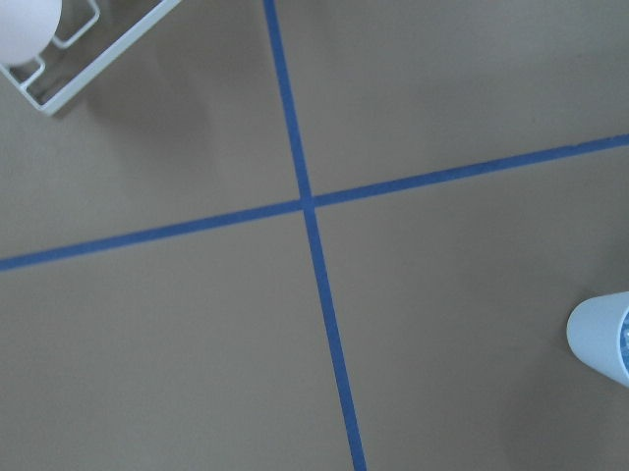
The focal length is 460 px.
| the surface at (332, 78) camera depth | 39.8 cm. |
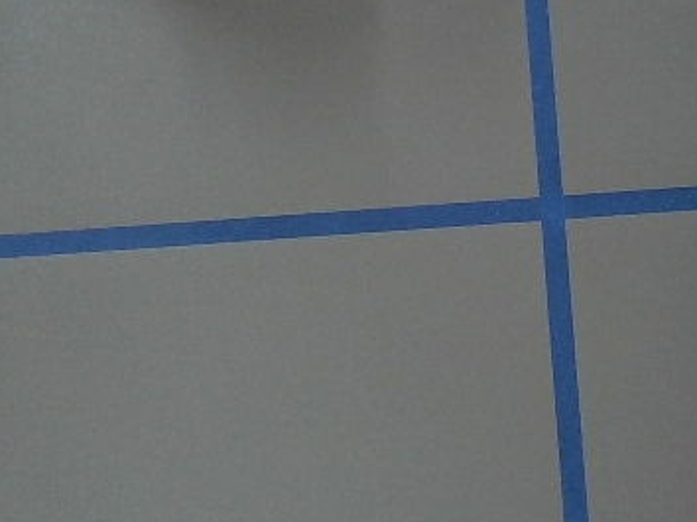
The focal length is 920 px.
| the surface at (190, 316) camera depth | 40.2 cm. |
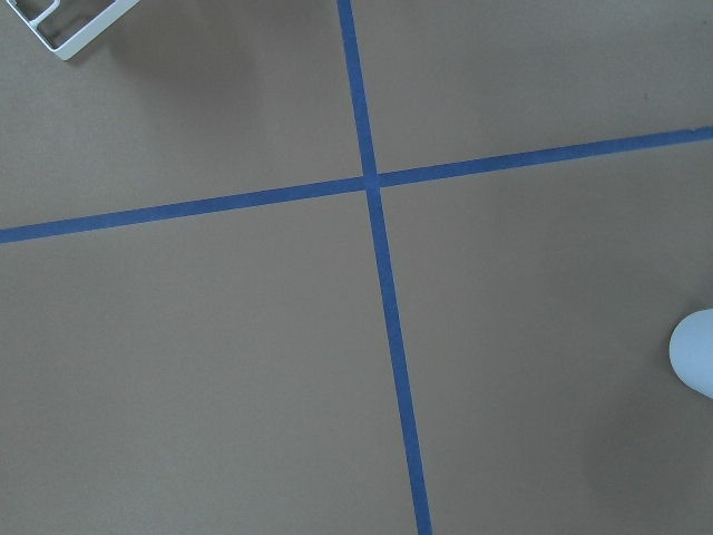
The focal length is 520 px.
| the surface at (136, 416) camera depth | 36.3 cm. |
